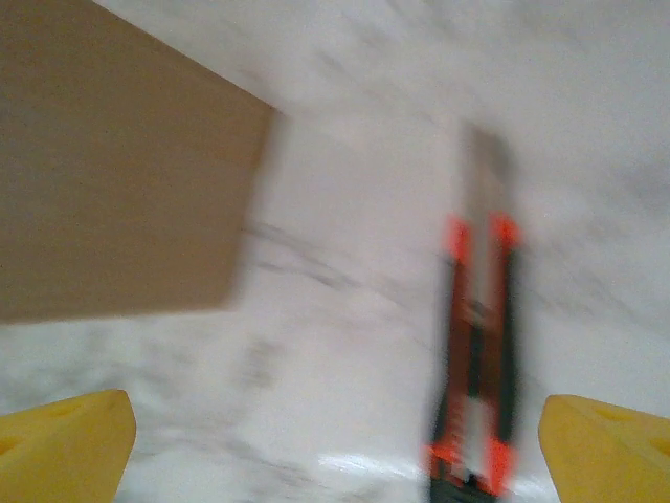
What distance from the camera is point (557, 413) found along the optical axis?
3.45 inches

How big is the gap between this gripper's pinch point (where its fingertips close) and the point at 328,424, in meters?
0.161

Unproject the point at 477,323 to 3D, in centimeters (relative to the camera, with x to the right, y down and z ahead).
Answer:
(6.9, 3.3, 19.7)

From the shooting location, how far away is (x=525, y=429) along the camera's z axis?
19.1cm

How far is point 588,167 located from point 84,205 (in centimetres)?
22.1

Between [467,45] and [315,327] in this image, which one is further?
[315,327]

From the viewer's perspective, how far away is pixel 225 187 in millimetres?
243

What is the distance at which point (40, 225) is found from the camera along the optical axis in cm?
16.2

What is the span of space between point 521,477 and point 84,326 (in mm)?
353

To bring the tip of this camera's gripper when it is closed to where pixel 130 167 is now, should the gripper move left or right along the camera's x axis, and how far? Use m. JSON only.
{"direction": "left", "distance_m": 0.095}

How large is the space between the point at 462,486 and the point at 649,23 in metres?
0.219

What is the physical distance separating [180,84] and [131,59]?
0.027m

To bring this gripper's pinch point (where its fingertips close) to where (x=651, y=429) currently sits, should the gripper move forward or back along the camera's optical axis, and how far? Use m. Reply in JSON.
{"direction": "back", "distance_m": 0.020}

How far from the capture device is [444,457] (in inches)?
7.56

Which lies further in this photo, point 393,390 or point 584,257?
point 393,390

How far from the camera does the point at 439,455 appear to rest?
0.634ft

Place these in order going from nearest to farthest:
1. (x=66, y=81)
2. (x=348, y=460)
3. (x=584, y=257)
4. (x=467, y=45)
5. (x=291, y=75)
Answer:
(x=66, y=81) → (x=584, y=257) → (x=467, y=45) → (x=348, y=460) → (x=291, y=75)

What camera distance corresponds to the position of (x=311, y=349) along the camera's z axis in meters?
0.248

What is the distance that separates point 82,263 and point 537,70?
226 mm

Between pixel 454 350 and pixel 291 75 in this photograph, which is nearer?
pixel 454 350

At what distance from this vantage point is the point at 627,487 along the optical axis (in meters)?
0.068

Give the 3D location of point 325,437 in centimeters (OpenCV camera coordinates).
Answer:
(-0.6, 10.7, 24.2)

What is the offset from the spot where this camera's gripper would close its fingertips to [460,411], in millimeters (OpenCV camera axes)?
(59, 38, 101)

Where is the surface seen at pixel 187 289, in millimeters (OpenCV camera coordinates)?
(-85, 20, 238)

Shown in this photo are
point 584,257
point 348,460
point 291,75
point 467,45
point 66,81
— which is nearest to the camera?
point 66,81

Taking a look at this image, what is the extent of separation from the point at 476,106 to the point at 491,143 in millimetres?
21

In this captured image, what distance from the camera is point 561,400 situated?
8.7 centimetres
